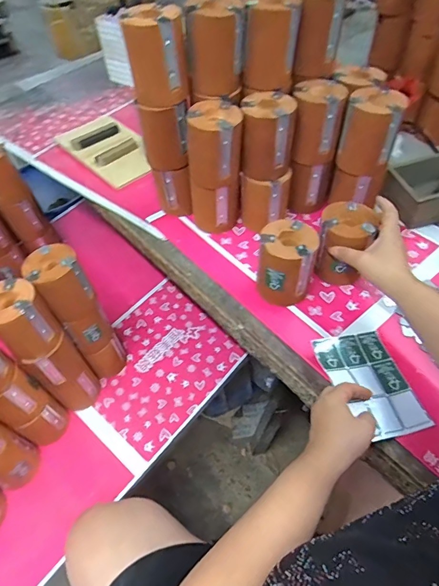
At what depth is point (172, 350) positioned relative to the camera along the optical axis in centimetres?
79.7

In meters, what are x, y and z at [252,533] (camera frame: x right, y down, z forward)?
(0.027, 0.198, 0.314)

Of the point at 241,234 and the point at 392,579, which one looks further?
the point at 241,234

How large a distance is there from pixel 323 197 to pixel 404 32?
0.344 meters

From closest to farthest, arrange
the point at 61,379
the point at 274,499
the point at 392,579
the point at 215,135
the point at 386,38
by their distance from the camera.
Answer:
the point at 392,579 → the point at 274,499 → the point at 215,135 → the point at 61,379 → the point at 386,38

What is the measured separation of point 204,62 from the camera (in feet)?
1.717

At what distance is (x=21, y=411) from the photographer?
59.8cm

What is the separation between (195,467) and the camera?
42.28 inches

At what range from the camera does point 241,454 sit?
108.2 centimetres

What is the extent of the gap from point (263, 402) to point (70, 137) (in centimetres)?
87.0

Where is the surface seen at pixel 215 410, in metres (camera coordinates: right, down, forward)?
(-0.012, 0.345, 1.117)

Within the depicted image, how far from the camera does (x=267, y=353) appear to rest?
536mm

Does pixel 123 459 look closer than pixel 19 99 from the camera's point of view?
Yes

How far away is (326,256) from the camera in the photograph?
0.570 m

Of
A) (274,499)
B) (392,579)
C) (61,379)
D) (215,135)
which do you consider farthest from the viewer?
(61,379)

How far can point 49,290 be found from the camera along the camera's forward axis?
55.1cm

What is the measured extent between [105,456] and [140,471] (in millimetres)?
73

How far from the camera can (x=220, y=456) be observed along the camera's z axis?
108.9 cm

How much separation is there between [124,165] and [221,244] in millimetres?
367

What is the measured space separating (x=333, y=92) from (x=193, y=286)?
0.354 metres

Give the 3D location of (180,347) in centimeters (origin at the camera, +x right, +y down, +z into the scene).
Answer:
(-8.2, 11.3, 80.0)

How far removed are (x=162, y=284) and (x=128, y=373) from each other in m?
0.231

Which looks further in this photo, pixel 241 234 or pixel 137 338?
pixel 137 338
